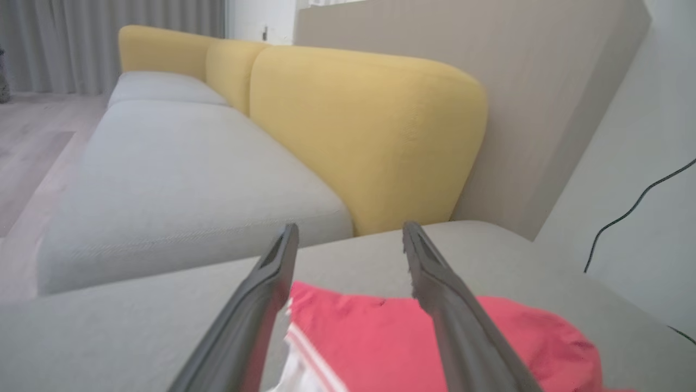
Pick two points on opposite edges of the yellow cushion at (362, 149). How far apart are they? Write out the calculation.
Actual size ≈ 45.0 cm
Edge pixels: (354, 229), (373, 54)
Apparent size = √((373 - 354)² + (229 - 54)²) = 176 px
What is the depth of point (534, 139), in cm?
62.2
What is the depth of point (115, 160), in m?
0.562
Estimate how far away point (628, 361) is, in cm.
30.7
